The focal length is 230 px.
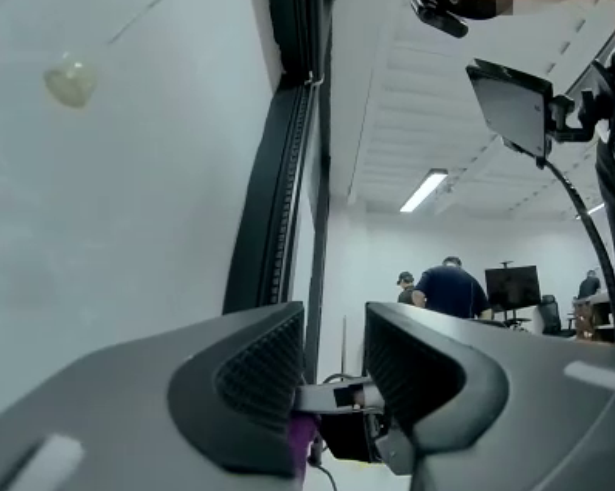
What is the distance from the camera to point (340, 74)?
1.689m

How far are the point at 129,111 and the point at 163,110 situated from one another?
0.052 m

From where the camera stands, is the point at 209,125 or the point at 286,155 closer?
the point at 209,125

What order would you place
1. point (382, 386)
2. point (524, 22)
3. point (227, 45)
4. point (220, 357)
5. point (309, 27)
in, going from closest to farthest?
point (220, 357) → point (382, 386) → point (227, 45) → point (309, 27) → point (524, 22)

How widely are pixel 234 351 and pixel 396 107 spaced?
2.583 meters

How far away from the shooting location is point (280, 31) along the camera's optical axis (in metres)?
0.400

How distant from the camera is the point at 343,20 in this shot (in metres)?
1.220

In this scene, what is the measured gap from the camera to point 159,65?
0.189m

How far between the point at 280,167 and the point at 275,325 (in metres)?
0.452

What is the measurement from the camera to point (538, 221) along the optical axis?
11.572ft

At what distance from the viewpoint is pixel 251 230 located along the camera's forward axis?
0.469m

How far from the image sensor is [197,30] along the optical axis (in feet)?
0.701

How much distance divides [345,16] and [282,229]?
71.29 inches

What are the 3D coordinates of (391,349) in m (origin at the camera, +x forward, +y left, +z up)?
(0.093, -0.034, -0.045)

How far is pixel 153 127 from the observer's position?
0.217 m

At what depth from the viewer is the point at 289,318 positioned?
10.5 centimetres

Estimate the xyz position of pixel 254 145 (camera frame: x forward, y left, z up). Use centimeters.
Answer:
(49.9, 12.7, 22.3)

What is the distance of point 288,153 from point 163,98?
32.0 centimetres

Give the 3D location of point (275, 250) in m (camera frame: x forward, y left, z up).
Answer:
(0.463, 0.062, -0.011)

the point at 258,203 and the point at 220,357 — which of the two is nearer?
the point at 220,357

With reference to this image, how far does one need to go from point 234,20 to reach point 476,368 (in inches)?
19.42

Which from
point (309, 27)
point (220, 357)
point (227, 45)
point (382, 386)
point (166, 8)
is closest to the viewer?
point (220, 357)

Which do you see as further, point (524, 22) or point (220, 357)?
point (524, 22)
